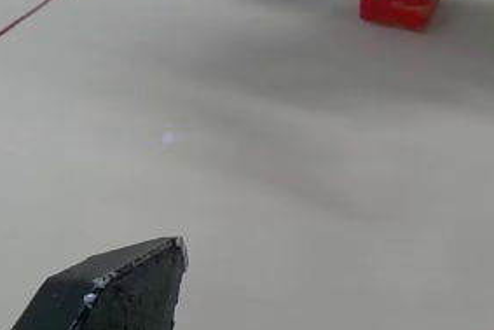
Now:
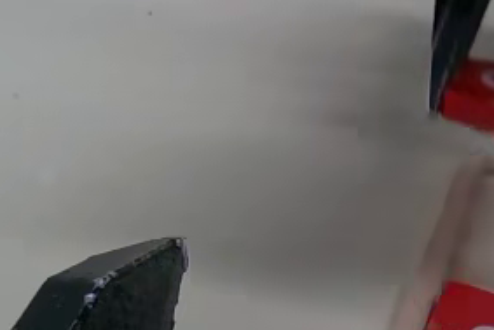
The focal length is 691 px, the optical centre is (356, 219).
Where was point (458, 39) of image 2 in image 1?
moved
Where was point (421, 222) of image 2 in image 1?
out of view
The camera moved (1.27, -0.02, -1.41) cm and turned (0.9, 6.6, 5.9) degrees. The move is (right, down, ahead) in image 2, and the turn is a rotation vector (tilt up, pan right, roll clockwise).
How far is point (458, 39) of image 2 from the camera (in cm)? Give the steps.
In image 1: it moved, so can't triangulate
Depth ≈ 20.5 cm
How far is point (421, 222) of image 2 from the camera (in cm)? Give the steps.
In image 1: out of view, so can't triangulate
Depth ≈ 22.4 cm
